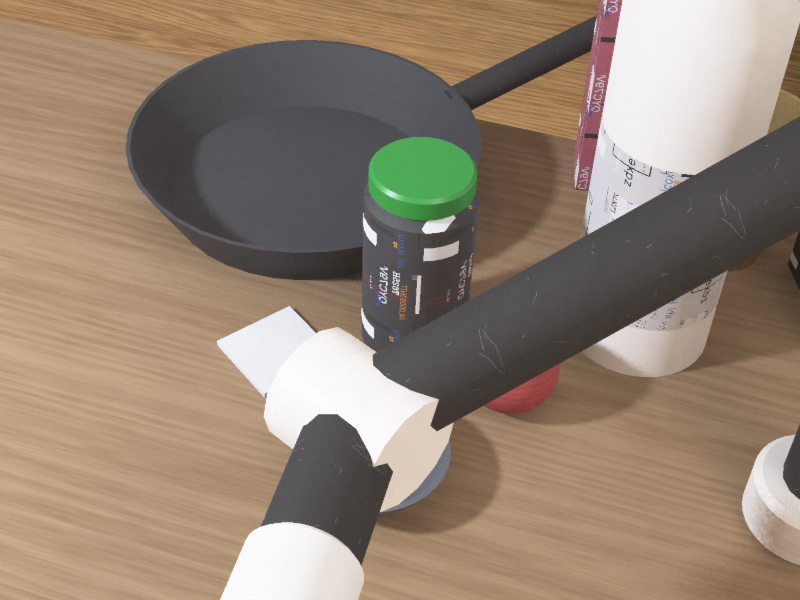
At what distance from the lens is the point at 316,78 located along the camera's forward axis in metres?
0.932

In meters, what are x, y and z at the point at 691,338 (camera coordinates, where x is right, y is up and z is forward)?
(0.174, -0.023, 0.738)

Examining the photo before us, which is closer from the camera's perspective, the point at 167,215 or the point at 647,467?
the point at 647,467

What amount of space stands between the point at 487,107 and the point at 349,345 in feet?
5.176

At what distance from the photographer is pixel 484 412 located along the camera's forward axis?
727 millimetres

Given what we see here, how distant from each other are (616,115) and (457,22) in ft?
5.307

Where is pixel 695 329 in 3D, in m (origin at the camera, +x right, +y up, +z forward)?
(0.175, -0.017, 0.734)

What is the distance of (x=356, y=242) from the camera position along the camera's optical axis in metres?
0.826

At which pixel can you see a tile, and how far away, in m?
(266, 346), 0.755 m

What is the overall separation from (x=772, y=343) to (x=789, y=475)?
0.485 feet

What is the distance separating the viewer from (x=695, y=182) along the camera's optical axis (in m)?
0.489

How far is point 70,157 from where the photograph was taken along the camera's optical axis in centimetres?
88.9

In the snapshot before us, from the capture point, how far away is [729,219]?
47.8cm

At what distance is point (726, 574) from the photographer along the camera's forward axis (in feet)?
2.137

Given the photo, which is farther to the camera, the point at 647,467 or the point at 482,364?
the point at 647,467

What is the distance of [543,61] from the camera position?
35.57 inches

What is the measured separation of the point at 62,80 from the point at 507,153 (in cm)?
34.9

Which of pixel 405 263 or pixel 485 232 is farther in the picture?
pixel 485 232
